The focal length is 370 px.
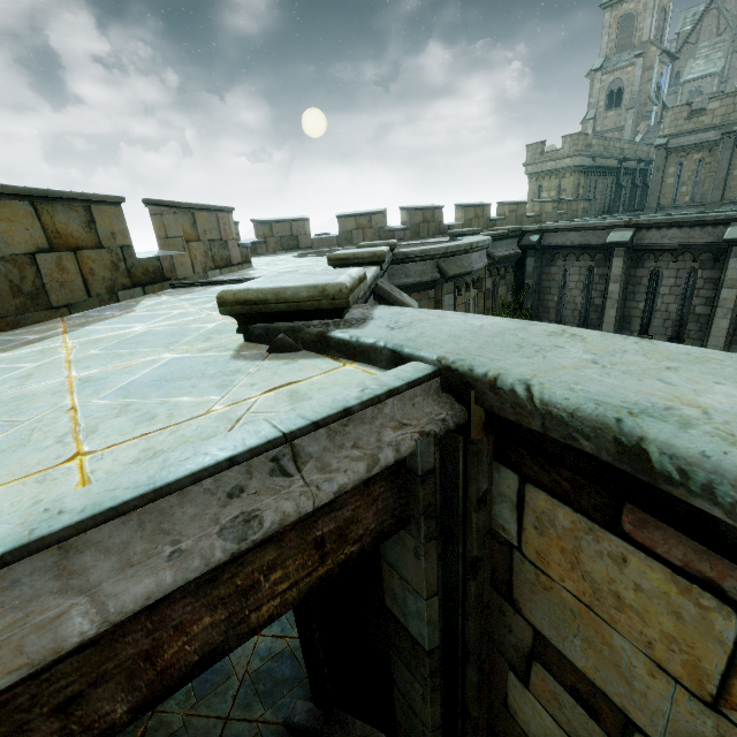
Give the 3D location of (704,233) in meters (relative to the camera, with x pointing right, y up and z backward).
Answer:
(10.72, 4.32, -11.77)

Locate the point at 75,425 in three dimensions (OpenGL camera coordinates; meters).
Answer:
(-1.29, -0.25, -1.62)

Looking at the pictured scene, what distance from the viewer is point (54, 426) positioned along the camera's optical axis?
1625mm

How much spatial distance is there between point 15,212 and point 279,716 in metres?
6.42

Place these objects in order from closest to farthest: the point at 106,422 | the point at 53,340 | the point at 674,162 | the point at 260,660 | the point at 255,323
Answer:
the point at 106,422, the point at 255,323, the point at 53,340, the point at 260,660, the point at 674,162

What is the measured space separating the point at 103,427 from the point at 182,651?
0.95 m

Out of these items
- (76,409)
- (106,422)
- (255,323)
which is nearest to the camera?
(106,422)

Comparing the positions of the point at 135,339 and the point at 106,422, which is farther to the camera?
the point at 135,339

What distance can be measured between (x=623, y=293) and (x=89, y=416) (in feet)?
54.5

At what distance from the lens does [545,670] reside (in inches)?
69.9

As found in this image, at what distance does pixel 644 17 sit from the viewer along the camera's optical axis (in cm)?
3862

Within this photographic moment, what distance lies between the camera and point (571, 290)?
15609 mm

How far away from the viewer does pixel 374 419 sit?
4.75 ft

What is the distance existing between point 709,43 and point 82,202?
89.2m

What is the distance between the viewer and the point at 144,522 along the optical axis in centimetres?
100

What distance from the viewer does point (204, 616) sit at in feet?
3.67

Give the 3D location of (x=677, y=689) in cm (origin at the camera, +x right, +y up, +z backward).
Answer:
(102, -106, -122)

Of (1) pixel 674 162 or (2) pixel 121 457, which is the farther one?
(1) pixel 674 162

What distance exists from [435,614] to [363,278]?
7.77ft

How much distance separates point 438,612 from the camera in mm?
1824

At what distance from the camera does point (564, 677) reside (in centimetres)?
167

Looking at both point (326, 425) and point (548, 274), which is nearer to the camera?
point (326, 425)

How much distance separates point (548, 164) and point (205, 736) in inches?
1361
